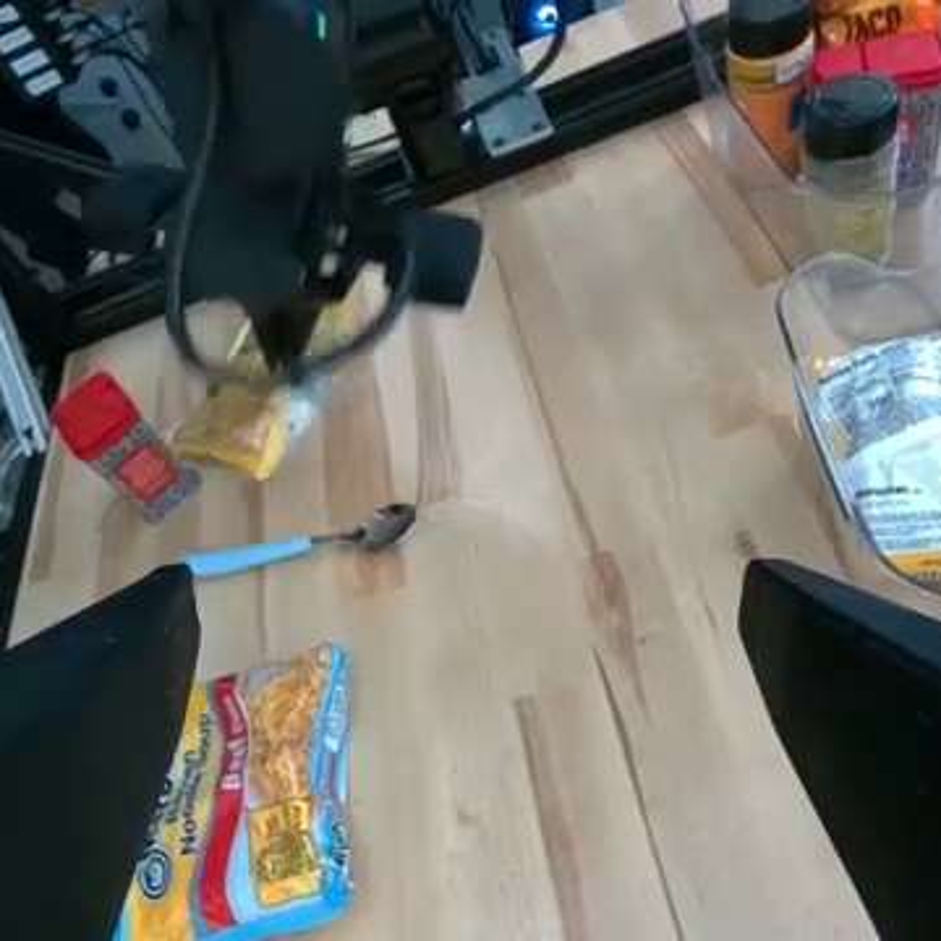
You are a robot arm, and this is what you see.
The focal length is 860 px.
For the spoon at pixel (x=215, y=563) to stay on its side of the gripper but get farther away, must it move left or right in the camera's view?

left

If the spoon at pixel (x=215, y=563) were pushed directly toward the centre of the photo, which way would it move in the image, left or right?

right

